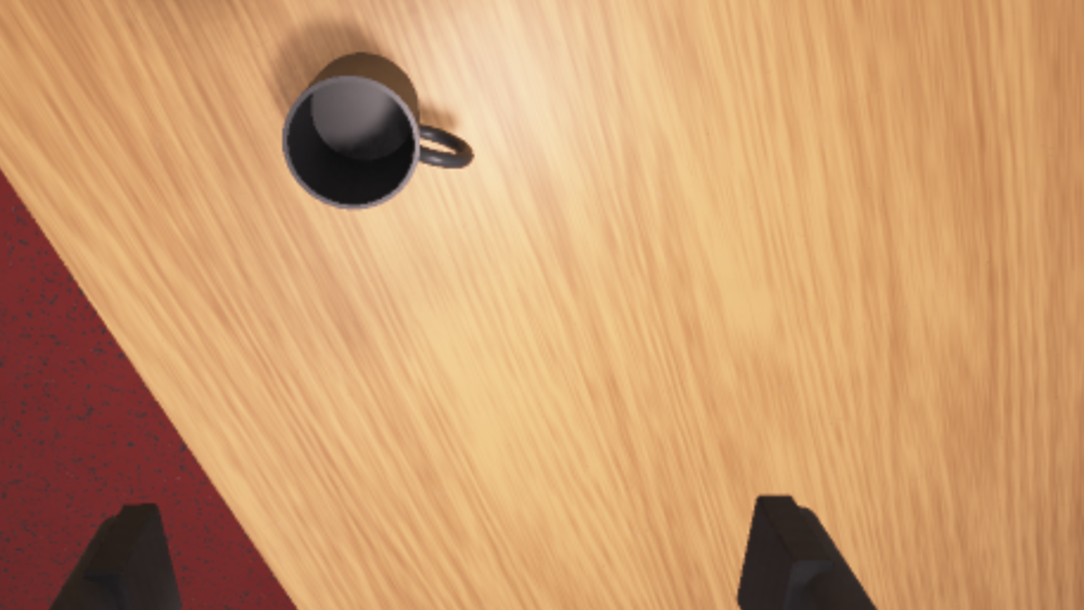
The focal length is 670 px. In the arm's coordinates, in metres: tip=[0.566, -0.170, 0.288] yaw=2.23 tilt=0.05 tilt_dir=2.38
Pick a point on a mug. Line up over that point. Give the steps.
Mug: at (361, 134)
Where the gripper would land: (426, 114)
Gap right in the image ≈ -0.046 m
Gap up in the image ≈ -0.012 m
Image right, in the arm's axes = (cos(yaw), sin(yaw)) = (cos(2.23), sin(2.23)) = (-0.612, 0.790)
Image up, in the arm's axes = (-sin(yaw), cos(yaw)) = (-0.790, -0.612)
Move = gap right × image right + gap up × image up = -0.046 × (-0.612, 0.790) + (-0.012) × (-0.790, -0.612) = (0.038, -0.029) m
Target = tip + move = (0.566, -0.170) + (0.038, -0.029) = (0.604, -0.199) m
Length of the move = √(0.038² + (-0.029)²) = 0.048 m
Lined up before moving (within 0.02 m)? 0.048 ≥ 0.02, so no
